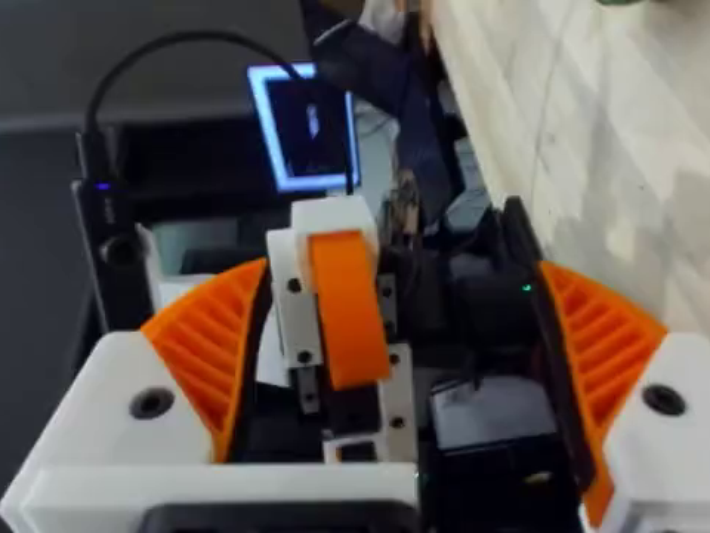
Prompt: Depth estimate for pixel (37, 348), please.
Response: about 2451 millimeters

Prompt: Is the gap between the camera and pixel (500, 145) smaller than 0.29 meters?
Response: no

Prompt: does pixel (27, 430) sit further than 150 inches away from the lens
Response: no

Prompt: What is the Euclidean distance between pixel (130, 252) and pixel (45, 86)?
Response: about 3219 millimeters

